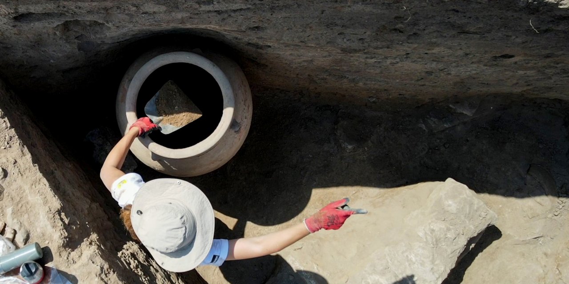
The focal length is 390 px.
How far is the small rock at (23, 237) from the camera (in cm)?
178.1
